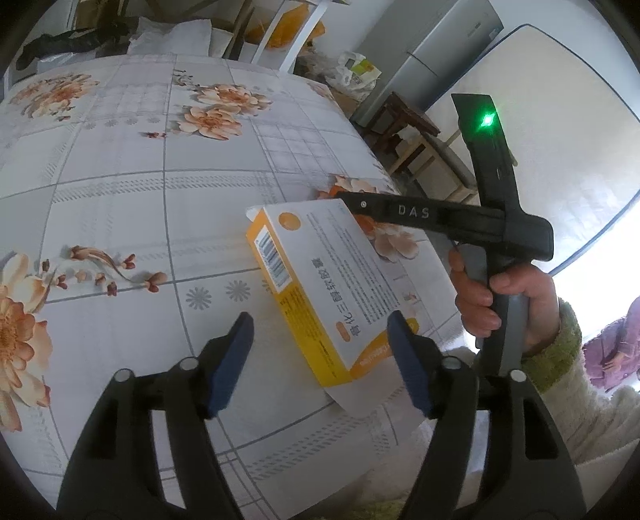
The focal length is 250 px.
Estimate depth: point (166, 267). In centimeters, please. roughly 12.5 cm
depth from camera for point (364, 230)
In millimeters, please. roughly 237 mm
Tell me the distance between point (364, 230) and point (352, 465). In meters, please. roughly 0.202 m
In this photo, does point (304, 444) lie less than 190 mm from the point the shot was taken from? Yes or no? yes
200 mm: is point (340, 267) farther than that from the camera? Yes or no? no
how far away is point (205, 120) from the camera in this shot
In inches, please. roughly 8.4 in
